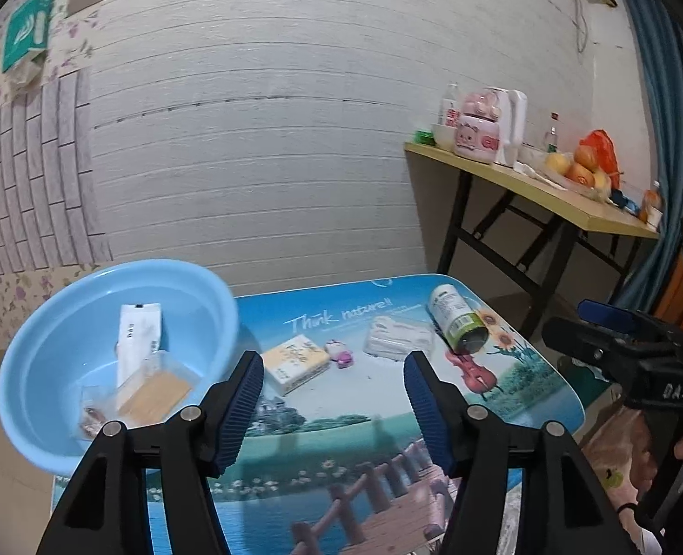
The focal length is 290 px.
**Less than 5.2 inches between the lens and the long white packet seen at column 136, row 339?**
No

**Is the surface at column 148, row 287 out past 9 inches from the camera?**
Yes

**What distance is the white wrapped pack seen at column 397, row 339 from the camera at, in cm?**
Its depth is about 31.8 centimeters.

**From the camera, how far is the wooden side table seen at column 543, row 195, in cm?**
It's roughly 37.7 centimeters from the lens.

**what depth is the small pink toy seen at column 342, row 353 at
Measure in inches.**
Maybe 11.7 inches.

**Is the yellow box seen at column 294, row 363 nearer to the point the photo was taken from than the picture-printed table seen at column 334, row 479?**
No

